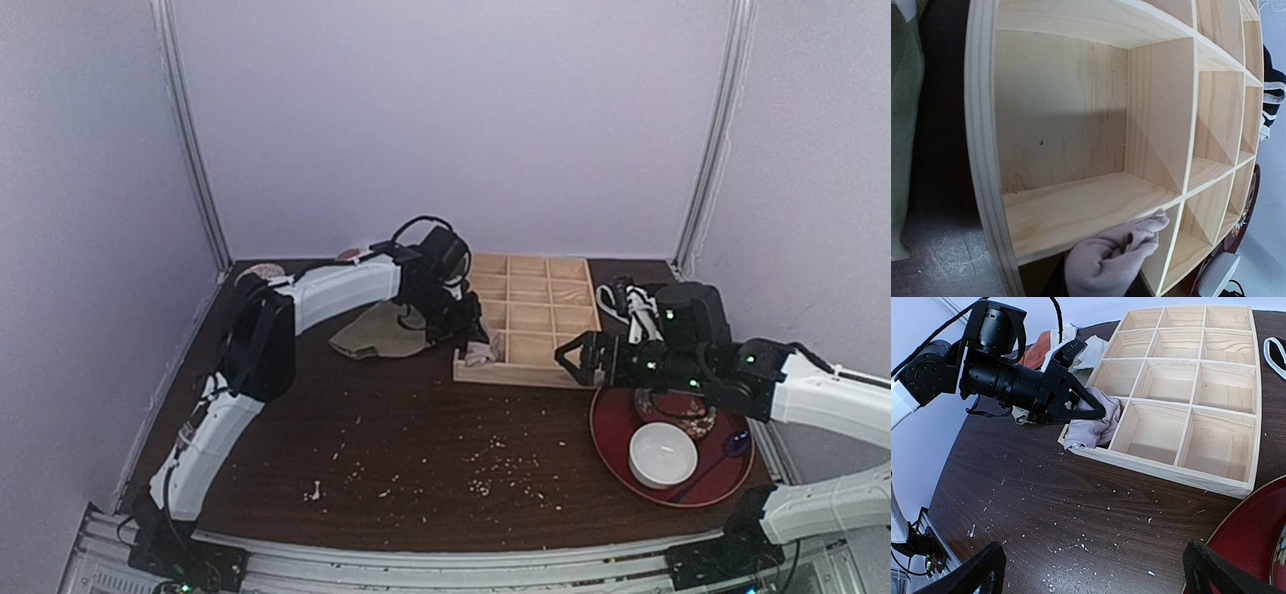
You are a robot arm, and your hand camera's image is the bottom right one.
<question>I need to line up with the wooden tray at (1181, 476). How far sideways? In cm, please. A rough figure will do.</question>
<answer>10 cm right.</answer>
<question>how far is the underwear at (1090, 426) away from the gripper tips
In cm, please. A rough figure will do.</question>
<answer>21 cm.</answer>
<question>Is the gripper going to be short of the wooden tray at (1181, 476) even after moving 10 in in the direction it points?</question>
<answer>No.</answer>
